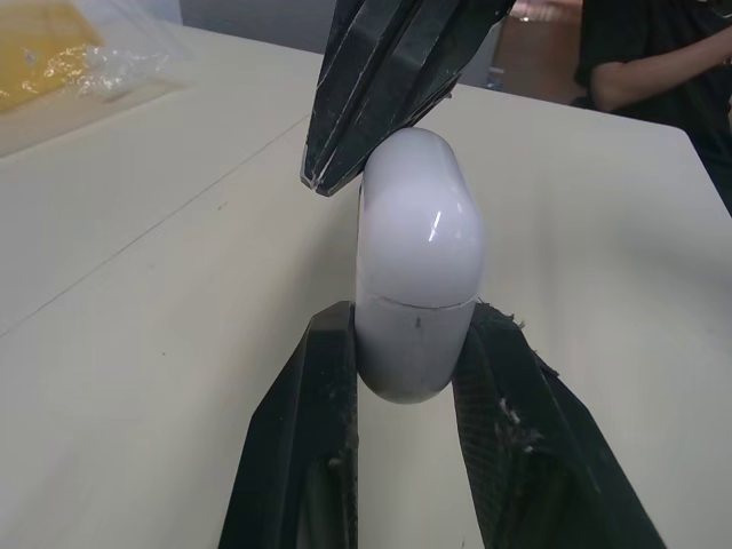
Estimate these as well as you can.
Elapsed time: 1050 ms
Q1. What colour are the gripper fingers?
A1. Black or very dark grey

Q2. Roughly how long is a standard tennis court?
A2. About 24 metres

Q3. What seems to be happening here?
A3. A small rounded object is being gripped above a table, possibly while being passed between two grippers.

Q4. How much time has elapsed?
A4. The elapsed time is 1050 ms.

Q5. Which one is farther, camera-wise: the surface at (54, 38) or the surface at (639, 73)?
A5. the surface at (639, 73)

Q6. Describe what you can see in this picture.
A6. Dark gripper fingers hold a glossy, rounded white case with a seam around it above a pale tabletop, with a clear plastic bag holding something yellow and part of a person in the background.

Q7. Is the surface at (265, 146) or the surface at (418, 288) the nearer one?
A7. the surface at (418, 288)

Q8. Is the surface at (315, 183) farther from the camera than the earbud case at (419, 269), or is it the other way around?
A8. the surface at (315, 183)

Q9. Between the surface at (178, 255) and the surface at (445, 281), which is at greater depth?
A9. the surface at (178, 255)

